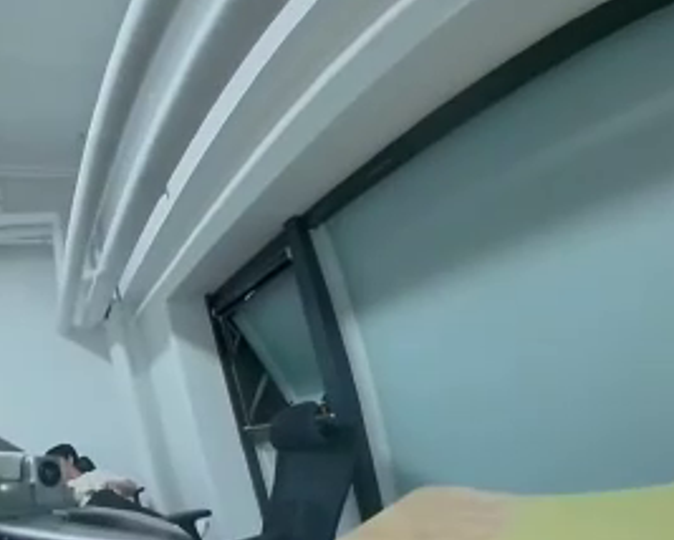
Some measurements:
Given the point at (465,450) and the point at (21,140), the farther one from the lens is the point at (21,140).
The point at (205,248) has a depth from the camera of 1.73 metres.
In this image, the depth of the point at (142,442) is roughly 2.20 metres.
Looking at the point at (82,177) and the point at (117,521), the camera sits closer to the point at (117,521).
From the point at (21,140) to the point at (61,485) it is 3.16 metres.
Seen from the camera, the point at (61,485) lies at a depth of 0.18 metres.
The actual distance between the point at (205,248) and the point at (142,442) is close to 1.53 metres.
